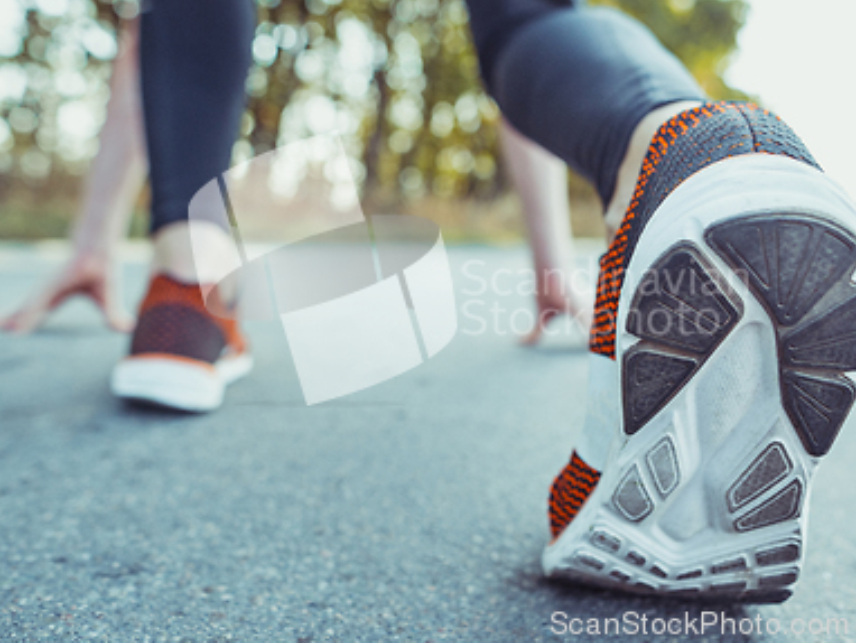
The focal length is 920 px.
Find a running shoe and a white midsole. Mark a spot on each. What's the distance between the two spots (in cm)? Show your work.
Running shoe: pixel (718, 364), depth ≈ 39.6 cm
White midsole: pixel (718, 388), depth ≈ 39.7 cm
Gap in the image plane ≈ 1.1 cm
Depth gap = 39.7 - 39.6 = 0.1 cm
Distance = sqrt(gap in the image plane^2 + depth gap^2) = sqrt(1.1^2 + 0.1^2) = 1.1 cm
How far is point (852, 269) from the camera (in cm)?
38.1
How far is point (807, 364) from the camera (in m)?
0.388
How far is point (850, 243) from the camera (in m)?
0.378
